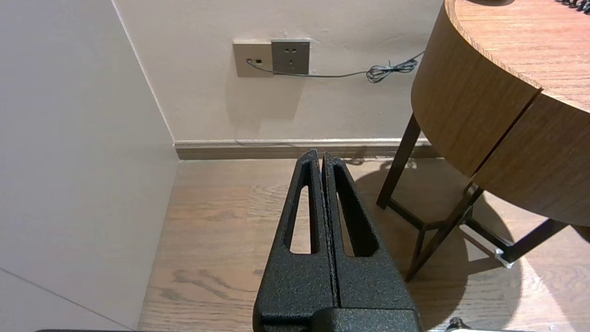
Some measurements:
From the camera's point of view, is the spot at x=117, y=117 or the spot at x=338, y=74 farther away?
spot at x=338, y=74
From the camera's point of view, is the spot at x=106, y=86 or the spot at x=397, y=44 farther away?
spot at x=397, y=44
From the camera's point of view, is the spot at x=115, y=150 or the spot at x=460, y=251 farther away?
spot at x=460, y=251
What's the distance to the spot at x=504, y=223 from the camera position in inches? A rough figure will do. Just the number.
37
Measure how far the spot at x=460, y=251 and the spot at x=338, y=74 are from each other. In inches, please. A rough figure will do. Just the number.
24
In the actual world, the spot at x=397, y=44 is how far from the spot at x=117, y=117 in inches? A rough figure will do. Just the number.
26
